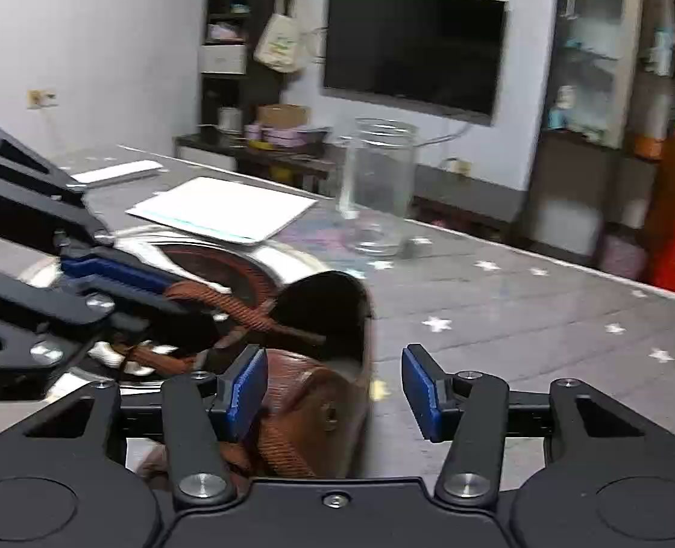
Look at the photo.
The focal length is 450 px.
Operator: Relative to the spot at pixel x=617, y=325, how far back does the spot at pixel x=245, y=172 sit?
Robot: 2.06 m
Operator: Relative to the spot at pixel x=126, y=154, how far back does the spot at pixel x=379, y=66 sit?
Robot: 1.49 m
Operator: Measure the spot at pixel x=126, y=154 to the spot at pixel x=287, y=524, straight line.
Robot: 0.88 m
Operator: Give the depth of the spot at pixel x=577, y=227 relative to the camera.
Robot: 2.02 m
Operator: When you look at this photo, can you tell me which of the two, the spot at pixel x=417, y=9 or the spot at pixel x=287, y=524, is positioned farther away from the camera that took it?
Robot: the spot at pixel x=417, y=9
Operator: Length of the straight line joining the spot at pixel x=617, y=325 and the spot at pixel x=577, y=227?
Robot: 1.89 m
